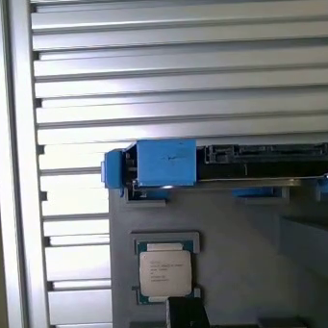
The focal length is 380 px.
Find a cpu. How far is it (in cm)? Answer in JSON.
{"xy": [164, 273], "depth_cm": 30.6}
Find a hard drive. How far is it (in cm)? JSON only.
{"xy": [233, 164], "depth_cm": 16.9}
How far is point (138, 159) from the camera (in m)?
0.165
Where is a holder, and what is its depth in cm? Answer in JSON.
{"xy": [251, 257], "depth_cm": 32.0}
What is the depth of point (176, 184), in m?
0.163
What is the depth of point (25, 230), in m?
0.329
